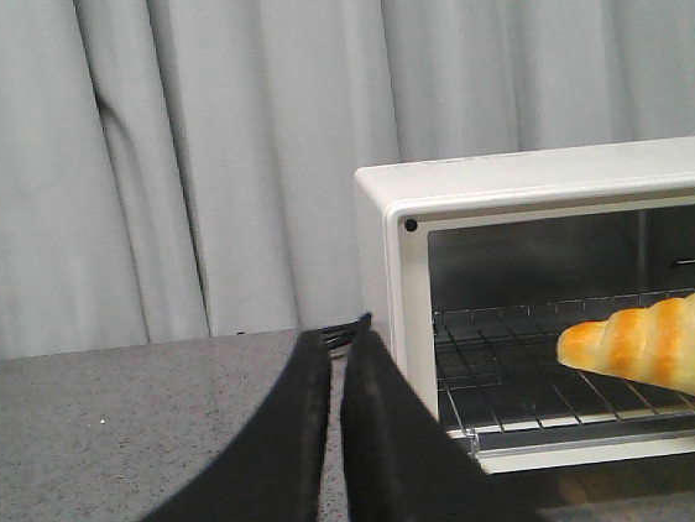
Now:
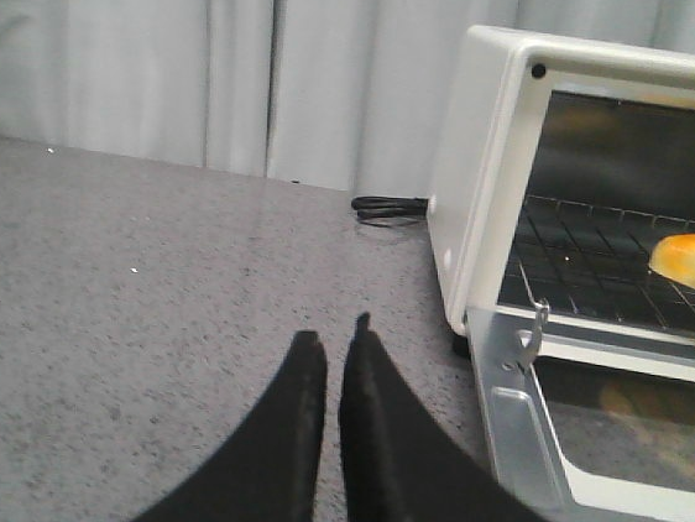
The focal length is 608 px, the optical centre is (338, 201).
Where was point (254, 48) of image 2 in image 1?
[171, 221]
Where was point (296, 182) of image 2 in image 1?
[241, 333]
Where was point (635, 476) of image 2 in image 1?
out of view
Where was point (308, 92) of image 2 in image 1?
[232, 246]
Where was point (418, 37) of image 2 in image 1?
[319, 174]
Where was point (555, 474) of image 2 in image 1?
out of view
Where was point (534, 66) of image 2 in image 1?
[406, 222]
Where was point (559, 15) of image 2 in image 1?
[434, 127]
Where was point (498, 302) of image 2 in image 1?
hidden
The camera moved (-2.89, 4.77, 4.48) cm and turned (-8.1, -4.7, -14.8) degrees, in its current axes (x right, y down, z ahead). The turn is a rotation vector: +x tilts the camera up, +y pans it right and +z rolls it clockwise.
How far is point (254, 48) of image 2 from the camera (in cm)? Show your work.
Same point in image 1: (171, 221)
Lens distortion: small
Without the rotation = (171, 221) rotated by (8.1, 4.7, 14.8) degrees = (233, 99)
Shift in y = 99 - 48 = 51 px
Pixels from centre = 99 - 201 = -102 px
Depth = (focal length * move down - pixels from centre * move ahead) / shift = (608 * 4.77 - (-102) * 4.48) / 51 = (2900.16 - (-456.96)) / 51 = 3357.12 / 51 = 65.8 cm
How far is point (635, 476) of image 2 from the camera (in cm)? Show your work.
Same point in image 1: out of view, so can't triangulate
Depth ~ 31.1 cm
